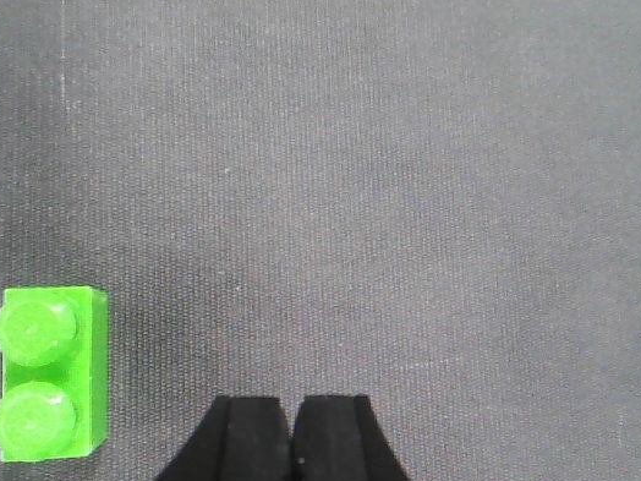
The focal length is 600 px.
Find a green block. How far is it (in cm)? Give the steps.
Position in the image: (51, 328)
Opposite edges: (50, 288), (50, 458)
Apparent size = 458 - 288 = 170 px
True size ≈ 5.9 cm
Depth = focal length × true size / apparent size = 600 × 5.9 / 170 = 20.8 cm
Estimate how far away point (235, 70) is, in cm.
27.2
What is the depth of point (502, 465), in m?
0.263
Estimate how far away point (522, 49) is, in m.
0.296
